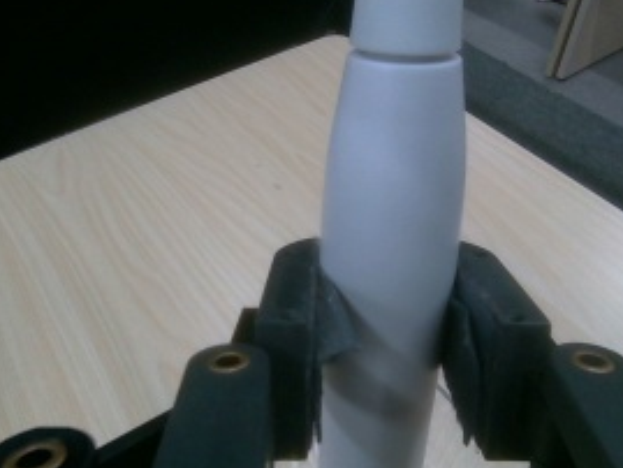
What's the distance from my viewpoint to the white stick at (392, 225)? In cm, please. I'd say 7.9 centimetres.
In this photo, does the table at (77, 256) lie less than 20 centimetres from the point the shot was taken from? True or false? false
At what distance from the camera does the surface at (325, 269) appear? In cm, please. Close to 8.8 centimetres.
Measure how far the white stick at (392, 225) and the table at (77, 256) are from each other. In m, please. ~0.371 metres
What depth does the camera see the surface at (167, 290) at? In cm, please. Close to 36.9 centimetres.
